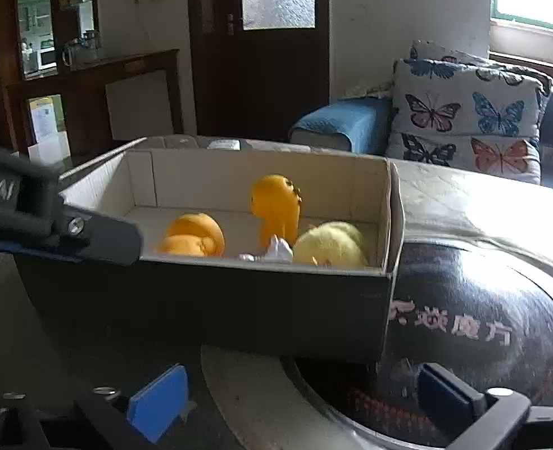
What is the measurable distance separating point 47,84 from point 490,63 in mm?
2194

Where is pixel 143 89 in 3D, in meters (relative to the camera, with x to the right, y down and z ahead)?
(-0.871, -0.896, 2.537)

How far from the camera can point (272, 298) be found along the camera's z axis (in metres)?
0.231

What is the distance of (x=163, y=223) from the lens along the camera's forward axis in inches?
16.31

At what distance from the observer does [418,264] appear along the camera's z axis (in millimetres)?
350

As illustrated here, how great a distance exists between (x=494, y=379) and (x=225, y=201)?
11.83 inches

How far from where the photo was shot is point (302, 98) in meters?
2.297

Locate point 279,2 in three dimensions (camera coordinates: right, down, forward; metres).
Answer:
(0.002, -1.353, 2.281)

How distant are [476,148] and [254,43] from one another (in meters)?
1.490

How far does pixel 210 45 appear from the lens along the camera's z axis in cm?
233.4

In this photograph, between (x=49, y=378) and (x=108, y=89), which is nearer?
(x=49, y=378)

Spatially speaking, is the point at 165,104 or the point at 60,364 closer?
the point at 60,364

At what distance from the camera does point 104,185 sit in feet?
1.293

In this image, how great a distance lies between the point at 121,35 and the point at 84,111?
0.618m

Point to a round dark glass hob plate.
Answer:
[513, 328]

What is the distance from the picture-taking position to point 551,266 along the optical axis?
1.086ft

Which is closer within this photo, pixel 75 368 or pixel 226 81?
pixel 75 368

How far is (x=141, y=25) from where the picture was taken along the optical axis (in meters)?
2.351
